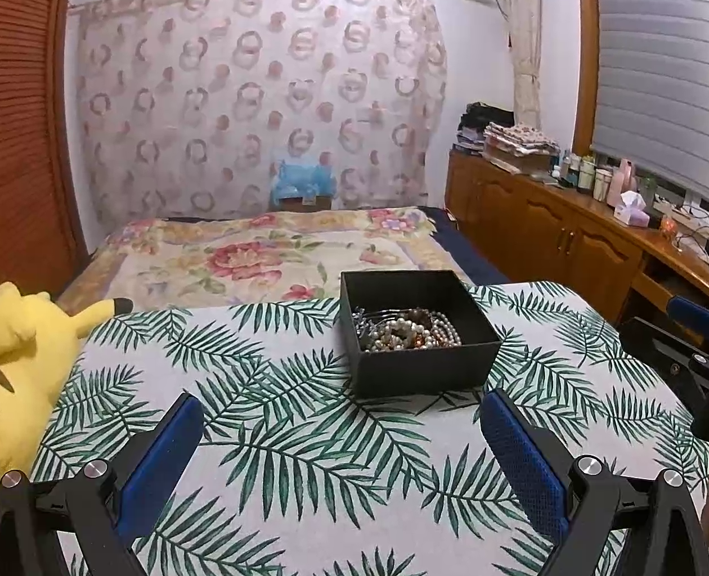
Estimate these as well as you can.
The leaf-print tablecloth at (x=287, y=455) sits 24 centimeters from the camera.
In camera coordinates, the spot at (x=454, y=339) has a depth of 36 centimeters.
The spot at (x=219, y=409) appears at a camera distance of 27 centimeters.
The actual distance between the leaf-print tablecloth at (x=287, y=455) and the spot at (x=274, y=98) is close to 203 centimeters.
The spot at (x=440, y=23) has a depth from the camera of 170 centimeters.
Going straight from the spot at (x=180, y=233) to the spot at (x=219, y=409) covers 120 centimeters.
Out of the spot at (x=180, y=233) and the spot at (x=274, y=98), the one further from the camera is the spot at (x=274, y=98).
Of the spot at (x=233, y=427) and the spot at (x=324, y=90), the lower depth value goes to the spot at (x=233, y=427).
